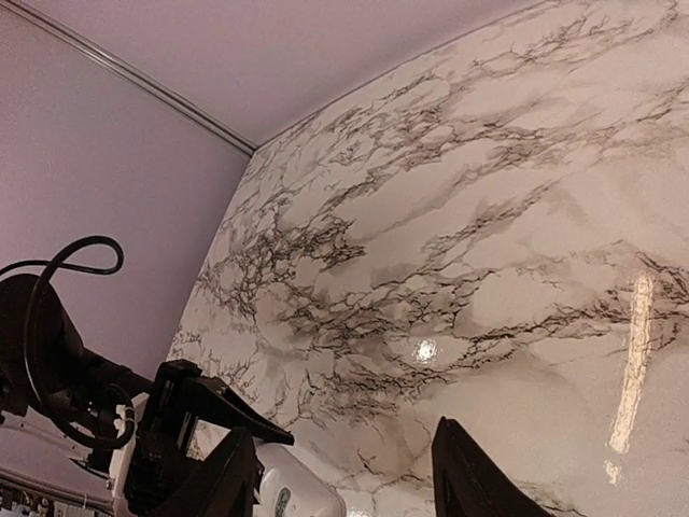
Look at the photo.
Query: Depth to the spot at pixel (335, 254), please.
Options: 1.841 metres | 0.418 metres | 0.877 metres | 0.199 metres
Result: 0.418 metres
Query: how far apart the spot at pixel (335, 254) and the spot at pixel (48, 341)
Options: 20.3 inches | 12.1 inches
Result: 12.1 inches
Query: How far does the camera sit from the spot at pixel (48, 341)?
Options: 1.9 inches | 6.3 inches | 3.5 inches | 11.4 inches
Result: 6.3 inches
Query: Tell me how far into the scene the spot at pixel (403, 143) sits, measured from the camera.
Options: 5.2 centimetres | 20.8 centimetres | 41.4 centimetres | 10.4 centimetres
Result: 41.4 centimetres
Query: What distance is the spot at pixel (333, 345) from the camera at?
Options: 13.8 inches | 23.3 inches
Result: 13.8 inches
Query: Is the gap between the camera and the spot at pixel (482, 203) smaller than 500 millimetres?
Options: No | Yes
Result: Yes
